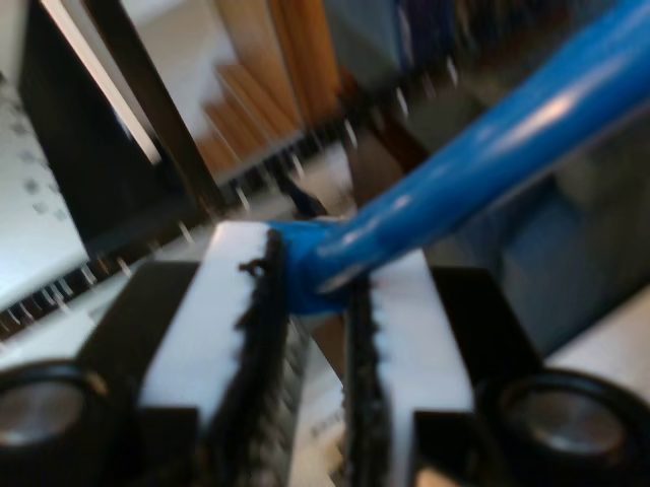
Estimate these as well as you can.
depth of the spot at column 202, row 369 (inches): 2.9
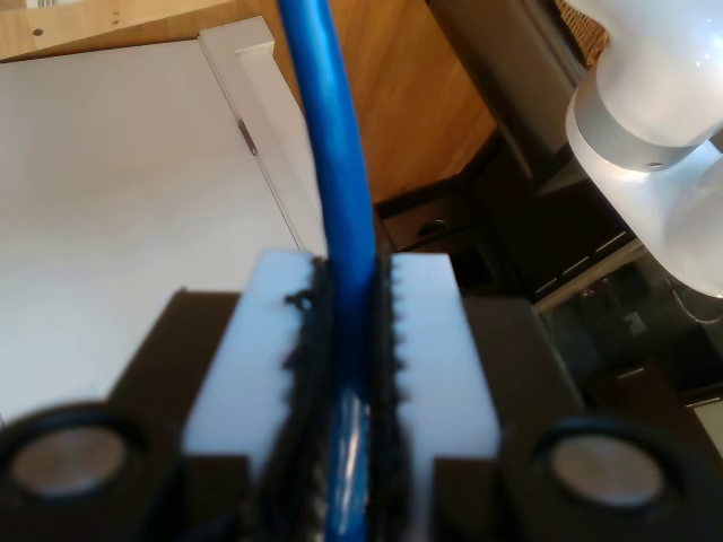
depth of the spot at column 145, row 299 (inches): 52.9
